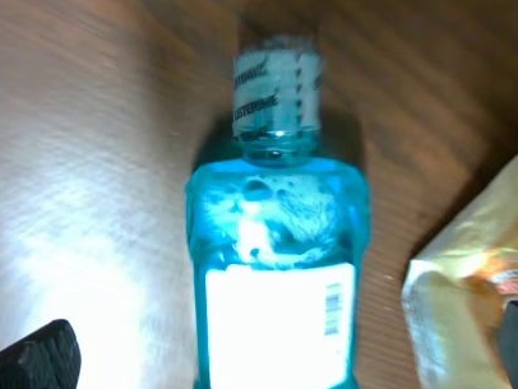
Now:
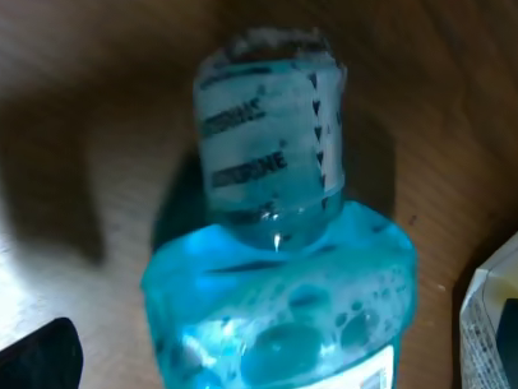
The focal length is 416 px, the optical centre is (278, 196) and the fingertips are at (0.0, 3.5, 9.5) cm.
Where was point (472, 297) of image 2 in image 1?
[410, 283]
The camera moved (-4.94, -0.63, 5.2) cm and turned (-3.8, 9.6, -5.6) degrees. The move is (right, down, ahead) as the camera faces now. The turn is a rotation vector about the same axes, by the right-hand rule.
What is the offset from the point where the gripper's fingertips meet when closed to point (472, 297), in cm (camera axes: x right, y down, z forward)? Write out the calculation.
In image 1: (410, 283)
Lens distortion: small
With the camera's turn undone = (410, 283) rotated by (3.8, -9.6, 5.6) degrees = (328, 260)
Shift in x = 328 - 472 = -144 px
Pixels from centre = 328 - 278 = 50 px
Depth = (focal length * move right - pixels from centre * move ahead) / shift = (416 * (-4.94) - 50 * 5.2) / (-144) = (-2055.04 - 260) / (-144) = -2315.04 / (-144) = 16.1 cm
Right of the camera = (x - centre x) * depth / focal length = (472 - 278) * 16.1 / 416 = 7.5 cm
Down from the camera = (y - centre y) * depth / focal length = (297 - 196) * 16.1 / 416 = 3.9 cm
Offset = (right, down, depth) - fingertips = (7.5, 3.9, 16.1) - (0.0, 3.5, 9.5) = (7.5, 0.4, 6.6) cm
Would closing now pinch that exact spot? no
